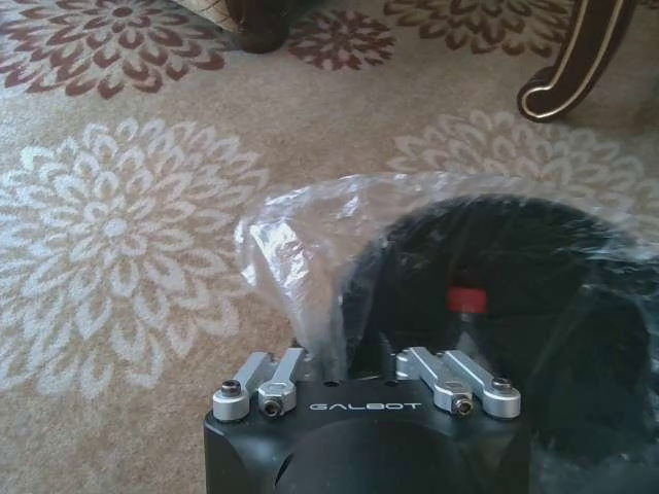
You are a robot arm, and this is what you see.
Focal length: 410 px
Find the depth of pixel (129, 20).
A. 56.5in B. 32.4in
B. 32.4in
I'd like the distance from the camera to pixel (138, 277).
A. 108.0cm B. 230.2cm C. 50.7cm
C. 50.7cm
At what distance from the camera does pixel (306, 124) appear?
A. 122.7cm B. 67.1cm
B. 67.1cm
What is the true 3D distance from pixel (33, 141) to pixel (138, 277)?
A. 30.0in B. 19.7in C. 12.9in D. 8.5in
C. 12.9in
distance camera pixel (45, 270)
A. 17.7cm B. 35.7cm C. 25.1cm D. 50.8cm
D. 50.8cm
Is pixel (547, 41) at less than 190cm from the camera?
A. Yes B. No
A. Yes
